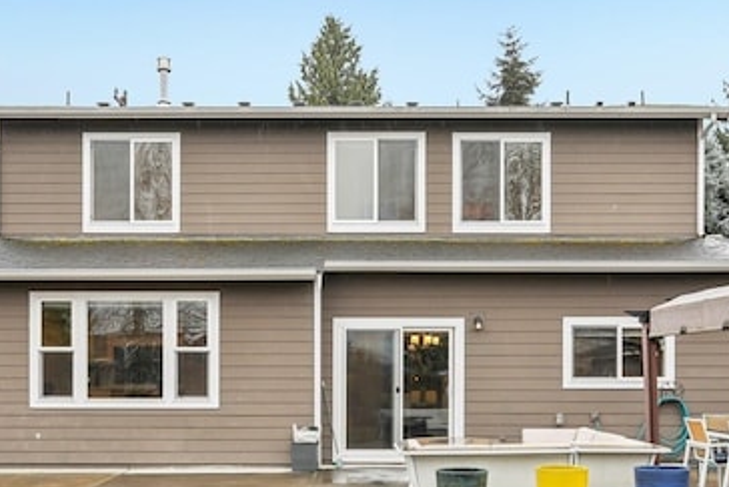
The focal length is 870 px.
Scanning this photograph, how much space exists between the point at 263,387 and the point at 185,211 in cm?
309

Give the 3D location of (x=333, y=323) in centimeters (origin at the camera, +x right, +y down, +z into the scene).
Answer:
(-45, 115, 1240)

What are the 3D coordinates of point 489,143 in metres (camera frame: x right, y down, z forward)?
(1.92, -1.54, 13.47)

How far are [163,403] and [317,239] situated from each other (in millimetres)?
3337

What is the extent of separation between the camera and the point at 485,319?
12447 millimetres

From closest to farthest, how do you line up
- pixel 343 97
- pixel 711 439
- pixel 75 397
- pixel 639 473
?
pixel 639 473 → pixel 711 439 → pixel 75 397 → pixel 343 97

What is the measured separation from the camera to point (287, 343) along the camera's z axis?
12134mm

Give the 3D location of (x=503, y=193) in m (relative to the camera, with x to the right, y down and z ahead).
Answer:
(2.13, -0.77, 13.44)

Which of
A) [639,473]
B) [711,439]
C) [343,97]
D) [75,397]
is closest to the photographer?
[639,473]

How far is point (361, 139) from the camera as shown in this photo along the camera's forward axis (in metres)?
13.4

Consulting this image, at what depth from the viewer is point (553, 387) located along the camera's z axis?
40.8 feet

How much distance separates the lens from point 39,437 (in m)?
12.0

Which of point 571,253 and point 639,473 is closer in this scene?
point 639,473

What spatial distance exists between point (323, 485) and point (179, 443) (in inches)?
100

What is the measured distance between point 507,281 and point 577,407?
2.04 meters

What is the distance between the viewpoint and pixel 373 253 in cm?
1249

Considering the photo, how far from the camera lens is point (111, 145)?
13304 millimetres

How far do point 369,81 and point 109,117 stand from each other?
92.4ft

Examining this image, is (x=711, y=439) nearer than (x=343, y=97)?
Yes

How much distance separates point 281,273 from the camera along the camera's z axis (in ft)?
38.0

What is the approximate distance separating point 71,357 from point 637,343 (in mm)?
8046

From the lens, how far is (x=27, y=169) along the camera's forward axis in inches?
521
